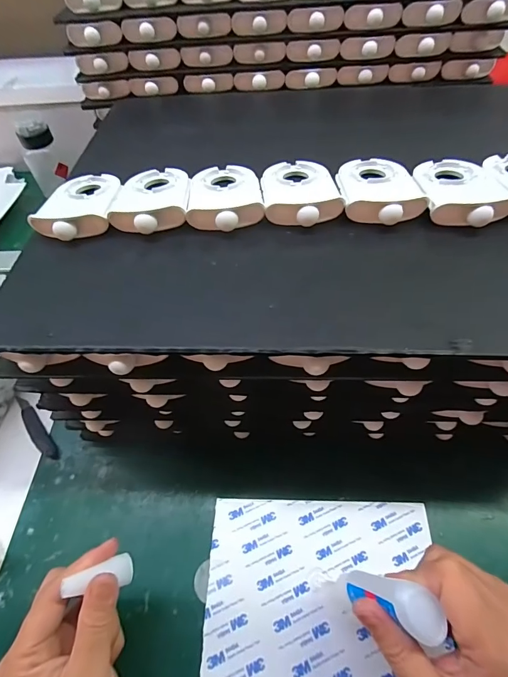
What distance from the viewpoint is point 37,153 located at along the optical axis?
542 mm

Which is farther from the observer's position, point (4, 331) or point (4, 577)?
point (4, 577)

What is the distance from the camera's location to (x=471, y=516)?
30.4 centimetres

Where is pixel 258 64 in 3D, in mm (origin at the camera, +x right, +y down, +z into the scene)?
(5, -306, 412)

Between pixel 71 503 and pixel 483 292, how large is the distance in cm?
36.3

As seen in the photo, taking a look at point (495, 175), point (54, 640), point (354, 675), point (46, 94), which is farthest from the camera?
point (46, 94)

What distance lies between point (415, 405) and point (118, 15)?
483 millimetres

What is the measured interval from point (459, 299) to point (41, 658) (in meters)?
0.324

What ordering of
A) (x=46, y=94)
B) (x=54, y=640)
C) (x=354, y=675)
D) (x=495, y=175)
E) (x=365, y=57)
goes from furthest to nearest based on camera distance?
(x=46, y=94) > (x=365, y=57) > (x=495, y=175) > (x=354, y=675) > (x=54, y=640)

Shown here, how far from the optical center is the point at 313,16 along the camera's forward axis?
0.374 metres

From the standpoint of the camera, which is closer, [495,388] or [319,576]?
[495,388]

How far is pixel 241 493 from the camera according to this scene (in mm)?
325

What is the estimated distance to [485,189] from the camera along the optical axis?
0.268 metres

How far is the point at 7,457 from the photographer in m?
0.348

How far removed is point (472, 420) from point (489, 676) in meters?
0.156

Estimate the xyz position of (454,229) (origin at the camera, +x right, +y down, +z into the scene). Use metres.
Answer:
(0.145, -0.078, 0.266)

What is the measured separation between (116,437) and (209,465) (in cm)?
9.7

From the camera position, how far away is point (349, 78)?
0.419m

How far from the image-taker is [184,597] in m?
0.279

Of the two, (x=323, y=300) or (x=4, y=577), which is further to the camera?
(x=4, y=577)

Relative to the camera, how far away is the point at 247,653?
0.848 feet

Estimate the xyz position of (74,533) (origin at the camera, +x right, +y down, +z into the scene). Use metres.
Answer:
(-0.150, 0.163, 0.309)

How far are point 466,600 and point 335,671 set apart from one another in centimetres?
12.6
